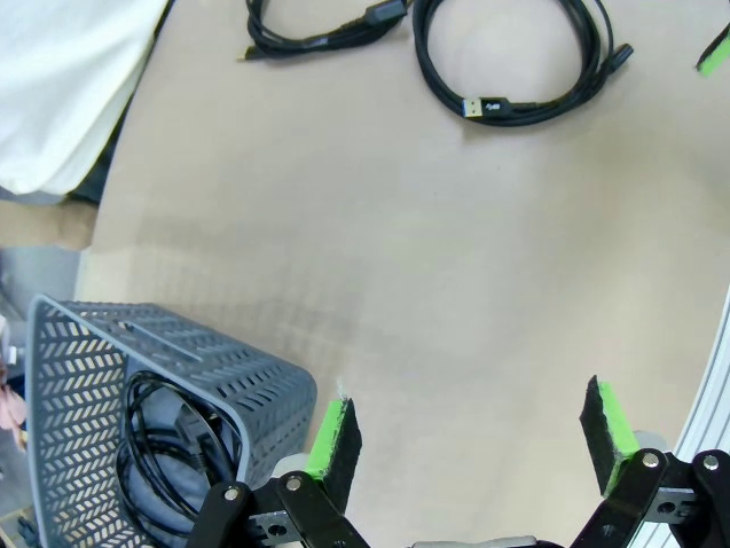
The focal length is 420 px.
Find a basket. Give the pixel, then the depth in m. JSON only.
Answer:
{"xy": [171, 344], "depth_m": 0.265}

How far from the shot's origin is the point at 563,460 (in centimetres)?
27.3

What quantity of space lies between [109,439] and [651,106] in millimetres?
598

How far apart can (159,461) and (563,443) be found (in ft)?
1.245

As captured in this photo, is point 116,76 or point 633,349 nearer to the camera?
point 633,349

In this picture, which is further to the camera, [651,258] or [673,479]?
[651,258]

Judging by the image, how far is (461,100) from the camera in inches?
11.25

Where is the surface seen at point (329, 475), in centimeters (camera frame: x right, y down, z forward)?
(-0.9, 5.2, 9.9)

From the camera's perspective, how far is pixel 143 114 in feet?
1.240

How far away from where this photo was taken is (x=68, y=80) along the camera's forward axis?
1.033 feet

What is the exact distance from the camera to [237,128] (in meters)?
0.346

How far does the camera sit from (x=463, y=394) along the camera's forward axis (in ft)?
0.964

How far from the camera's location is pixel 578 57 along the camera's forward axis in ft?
0.892

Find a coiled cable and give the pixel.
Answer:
(144, 449)

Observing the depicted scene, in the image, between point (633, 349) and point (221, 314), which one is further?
point (221, 314)

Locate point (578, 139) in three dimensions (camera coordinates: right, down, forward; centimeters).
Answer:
(16.1, -10.2, 27.4)

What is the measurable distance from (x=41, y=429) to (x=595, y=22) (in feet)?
1.959

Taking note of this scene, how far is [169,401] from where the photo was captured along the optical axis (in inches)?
14.06

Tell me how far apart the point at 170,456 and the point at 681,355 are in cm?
47.0
